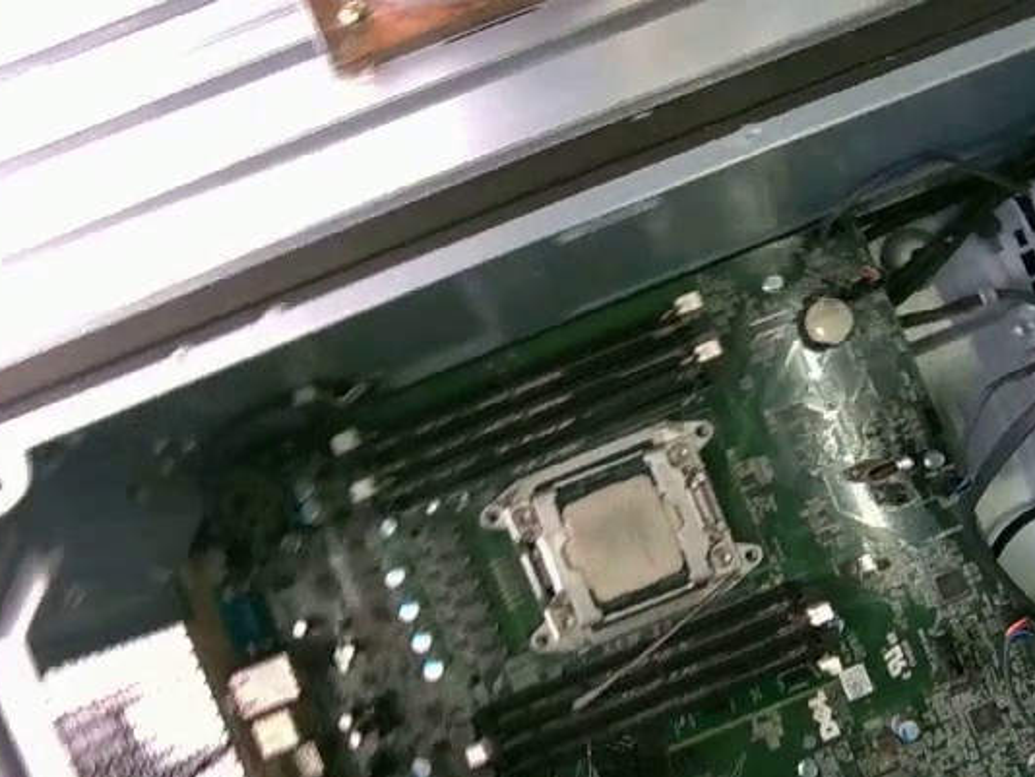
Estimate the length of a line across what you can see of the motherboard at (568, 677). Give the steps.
Actual size: about 30.0 cm
Edges: (252, 776), (964, 555)
Apparent size = sqrt((964 - 252)^2 + (776 - 555)^2) = 746 px
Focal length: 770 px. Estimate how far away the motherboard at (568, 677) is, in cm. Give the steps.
Depth = focal length * actual size / apparent size = 770 * 30.0 / 746 = 31.0 cm
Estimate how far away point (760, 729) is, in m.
0.322
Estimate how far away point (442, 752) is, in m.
0.318
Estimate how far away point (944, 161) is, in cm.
29.5
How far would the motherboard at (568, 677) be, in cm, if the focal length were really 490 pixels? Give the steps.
Depth = focal length * actual size / apparent size = 490 * 30.0 / 746 = 19.7 cm
